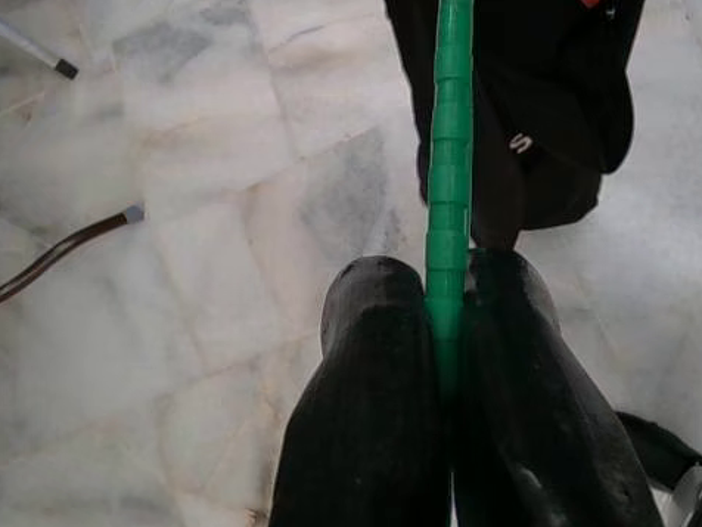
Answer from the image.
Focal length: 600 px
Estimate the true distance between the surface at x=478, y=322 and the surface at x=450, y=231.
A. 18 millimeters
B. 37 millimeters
A
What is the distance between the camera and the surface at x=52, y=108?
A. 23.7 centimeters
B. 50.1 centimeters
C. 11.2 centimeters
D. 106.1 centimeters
D
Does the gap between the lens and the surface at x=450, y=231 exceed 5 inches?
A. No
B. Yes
A
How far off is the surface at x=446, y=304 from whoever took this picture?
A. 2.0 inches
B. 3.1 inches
B
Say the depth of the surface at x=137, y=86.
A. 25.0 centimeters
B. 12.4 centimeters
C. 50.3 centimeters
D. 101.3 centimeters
D
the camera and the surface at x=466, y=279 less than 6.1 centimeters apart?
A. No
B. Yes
A
